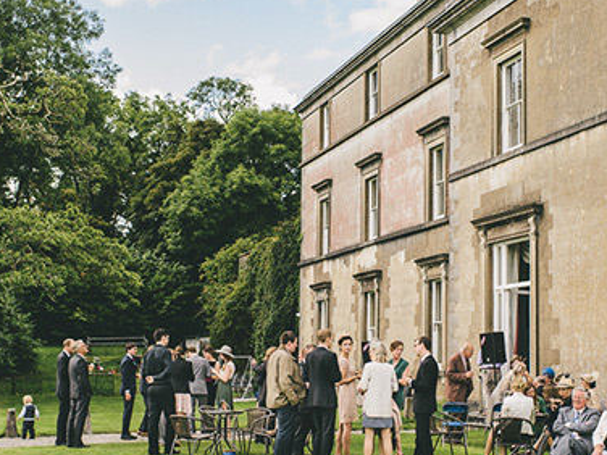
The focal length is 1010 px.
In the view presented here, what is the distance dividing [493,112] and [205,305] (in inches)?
1228

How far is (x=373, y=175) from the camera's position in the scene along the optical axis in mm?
32086

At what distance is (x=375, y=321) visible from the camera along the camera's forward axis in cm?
3119

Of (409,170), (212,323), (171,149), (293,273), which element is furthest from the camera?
(171,149)

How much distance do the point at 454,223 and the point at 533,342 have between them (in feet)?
14.5

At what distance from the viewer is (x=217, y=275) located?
5237 centimetres

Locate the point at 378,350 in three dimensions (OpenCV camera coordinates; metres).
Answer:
(1.03, 1.69, 13.73)

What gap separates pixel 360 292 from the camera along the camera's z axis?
1272 inches

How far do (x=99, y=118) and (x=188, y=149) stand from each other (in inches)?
651

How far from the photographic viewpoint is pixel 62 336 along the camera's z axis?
5576 cm

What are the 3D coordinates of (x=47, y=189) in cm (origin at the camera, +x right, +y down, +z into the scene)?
(-1081, -160, 4241)

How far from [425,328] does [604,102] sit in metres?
10.9

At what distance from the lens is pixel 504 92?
21636 millimetres

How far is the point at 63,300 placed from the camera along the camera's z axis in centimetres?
5393

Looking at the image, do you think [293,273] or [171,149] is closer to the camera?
[293,273]

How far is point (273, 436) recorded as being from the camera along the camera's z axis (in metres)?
16.5

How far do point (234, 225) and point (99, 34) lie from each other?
52.8ft

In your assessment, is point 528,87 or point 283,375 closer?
point 283,375

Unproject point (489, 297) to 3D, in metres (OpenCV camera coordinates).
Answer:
(4.01, 1.51, 21.61)

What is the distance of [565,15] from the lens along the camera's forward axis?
756 inches

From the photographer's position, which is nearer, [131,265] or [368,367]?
[368,367]

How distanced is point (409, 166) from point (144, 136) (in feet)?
123

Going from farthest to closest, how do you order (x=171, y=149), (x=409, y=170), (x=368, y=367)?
1. (x=171, y=149)
2. (x=409, y=170)
3. (x=368, y=367)
